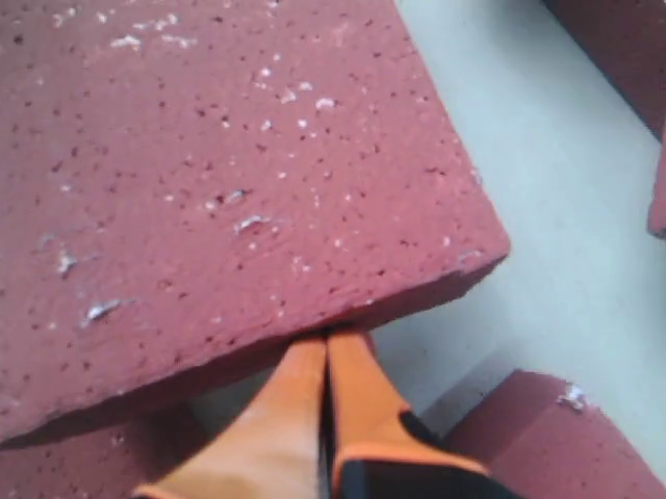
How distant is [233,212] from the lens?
10.7 cm

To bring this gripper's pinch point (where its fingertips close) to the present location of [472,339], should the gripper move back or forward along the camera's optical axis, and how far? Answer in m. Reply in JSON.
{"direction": "forward", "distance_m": 0.060}

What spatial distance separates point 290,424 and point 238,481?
16mm

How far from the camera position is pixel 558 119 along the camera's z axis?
0.643ft

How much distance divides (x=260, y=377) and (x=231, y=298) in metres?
0.08

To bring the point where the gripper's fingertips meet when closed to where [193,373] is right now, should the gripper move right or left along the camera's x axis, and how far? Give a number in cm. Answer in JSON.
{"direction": "left", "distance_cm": 2.8}

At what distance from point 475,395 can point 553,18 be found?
148 mm

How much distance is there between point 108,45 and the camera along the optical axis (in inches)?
4.36

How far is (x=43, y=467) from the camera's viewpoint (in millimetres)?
161

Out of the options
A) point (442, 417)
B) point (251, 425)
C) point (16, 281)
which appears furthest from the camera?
point (442, 417)

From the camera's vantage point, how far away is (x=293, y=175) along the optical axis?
0.11m

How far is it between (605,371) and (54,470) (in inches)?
7.26

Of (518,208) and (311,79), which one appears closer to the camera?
(311,79)

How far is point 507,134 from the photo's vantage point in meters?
0.19

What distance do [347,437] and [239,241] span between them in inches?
1.84

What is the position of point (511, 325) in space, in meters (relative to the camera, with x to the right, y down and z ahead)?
(0.063, 0.035, 0.181)

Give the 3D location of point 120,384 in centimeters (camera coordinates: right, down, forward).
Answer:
(-4.0, 3.0, 9.9)

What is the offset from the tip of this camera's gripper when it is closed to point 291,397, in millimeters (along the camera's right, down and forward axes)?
(-6, -4, -36)

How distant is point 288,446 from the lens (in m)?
0.07

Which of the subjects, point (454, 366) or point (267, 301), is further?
point (454, 366)

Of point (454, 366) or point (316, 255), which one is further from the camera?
point (454, 366)

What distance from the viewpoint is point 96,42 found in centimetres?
11.1

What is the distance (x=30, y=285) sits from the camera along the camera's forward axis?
0.331 ft

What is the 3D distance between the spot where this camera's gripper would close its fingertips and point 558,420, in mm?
73

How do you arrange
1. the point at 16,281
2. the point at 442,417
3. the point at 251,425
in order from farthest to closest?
the point at 442,417 → the point at 16,281 → the point at 251,425

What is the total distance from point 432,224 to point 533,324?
0.309 ft

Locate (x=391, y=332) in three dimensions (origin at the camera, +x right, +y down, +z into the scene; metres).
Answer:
(0.021, 0.037, 0.180)
